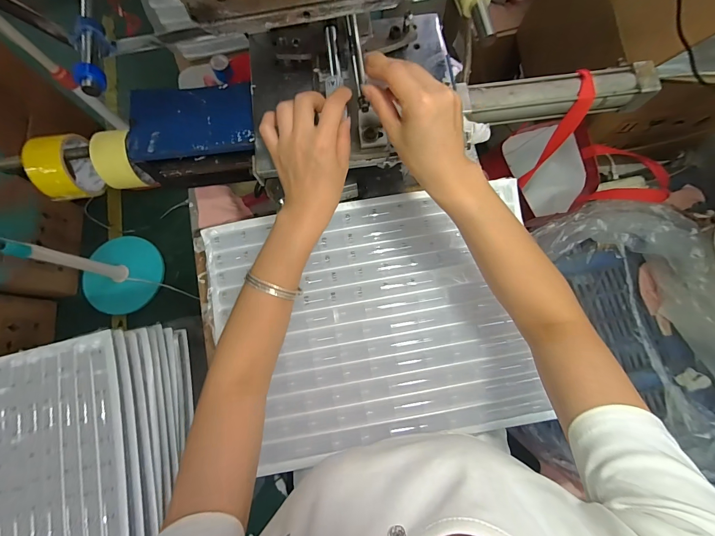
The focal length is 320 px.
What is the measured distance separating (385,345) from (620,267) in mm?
647

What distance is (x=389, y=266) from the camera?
0.46 m

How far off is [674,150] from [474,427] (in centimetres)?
95.9

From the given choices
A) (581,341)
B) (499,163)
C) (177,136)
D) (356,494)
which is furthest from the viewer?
(499,163)

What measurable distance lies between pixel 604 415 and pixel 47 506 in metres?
0.76

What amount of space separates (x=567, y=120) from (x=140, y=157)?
23.58 inches

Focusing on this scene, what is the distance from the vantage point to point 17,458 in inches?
20.38

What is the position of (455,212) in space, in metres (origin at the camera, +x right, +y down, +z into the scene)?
(0.092, -0.052, 0.301)

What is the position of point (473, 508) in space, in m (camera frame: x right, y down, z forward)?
(0.070, 0.145, 0.193)

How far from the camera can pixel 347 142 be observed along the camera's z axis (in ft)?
1.08

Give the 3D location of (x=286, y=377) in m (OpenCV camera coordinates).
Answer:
(-0.095, 0.148, 0.433)

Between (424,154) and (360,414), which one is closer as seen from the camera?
(424,154)

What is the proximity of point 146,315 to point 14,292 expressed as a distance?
346mm

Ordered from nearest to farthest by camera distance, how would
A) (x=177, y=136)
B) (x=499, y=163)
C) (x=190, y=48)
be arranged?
(x=177, y=136) → (x=499, y=163) → (x=190, y=48)

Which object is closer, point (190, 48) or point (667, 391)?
point (667, 391)

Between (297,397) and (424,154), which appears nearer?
(424,154)

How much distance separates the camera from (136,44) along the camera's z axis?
0.33 metres

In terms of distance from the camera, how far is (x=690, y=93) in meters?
0.60

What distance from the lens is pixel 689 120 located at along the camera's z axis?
69.4 centimetres

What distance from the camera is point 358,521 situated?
0.663 feet

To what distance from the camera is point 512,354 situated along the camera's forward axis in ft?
1.36

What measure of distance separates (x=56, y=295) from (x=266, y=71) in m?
1.20

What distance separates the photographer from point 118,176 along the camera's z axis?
47.8 cm
